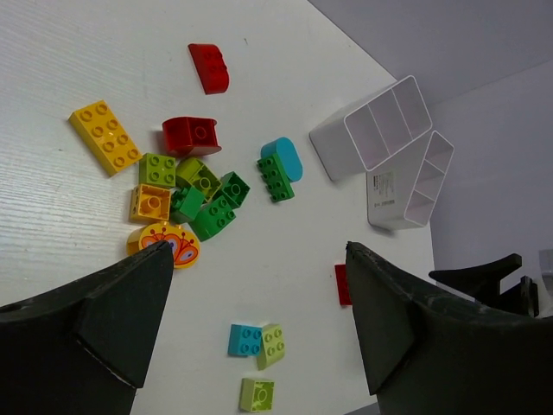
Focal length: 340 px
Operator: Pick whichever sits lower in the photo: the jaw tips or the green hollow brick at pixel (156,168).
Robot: the jaw tips
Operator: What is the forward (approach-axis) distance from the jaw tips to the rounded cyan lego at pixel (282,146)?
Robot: about 10.9 inches
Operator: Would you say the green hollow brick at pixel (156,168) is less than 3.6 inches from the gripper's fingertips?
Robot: no
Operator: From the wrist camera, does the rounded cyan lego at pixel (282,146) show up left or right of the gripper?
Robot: right
